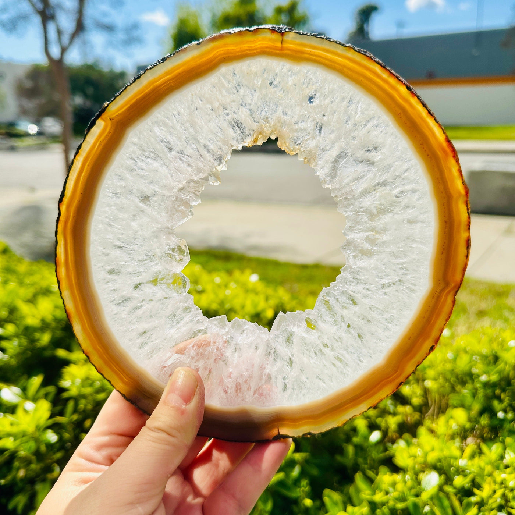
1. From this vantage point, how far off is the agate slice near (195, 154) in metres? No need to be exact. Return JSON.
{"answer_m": 0.29}
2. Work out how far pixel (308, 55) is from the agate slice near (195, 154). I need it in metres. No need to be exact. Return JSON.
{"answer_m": 0.06}
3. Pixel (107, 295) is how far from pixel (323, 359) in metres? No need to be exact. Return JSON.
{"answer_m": 0.10}
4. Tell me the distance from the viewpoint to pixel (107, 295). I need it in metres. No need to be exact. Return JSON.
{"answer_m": 0.30}
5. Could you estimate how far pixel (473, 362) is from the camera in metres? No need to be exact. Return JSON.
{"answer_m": 0.39}
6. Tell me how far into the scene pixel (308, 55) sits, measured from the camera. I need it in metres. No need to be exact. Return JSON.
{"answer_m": 0.28}
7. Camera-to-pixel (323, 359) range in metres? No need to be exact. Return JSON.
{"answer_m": 0.31}
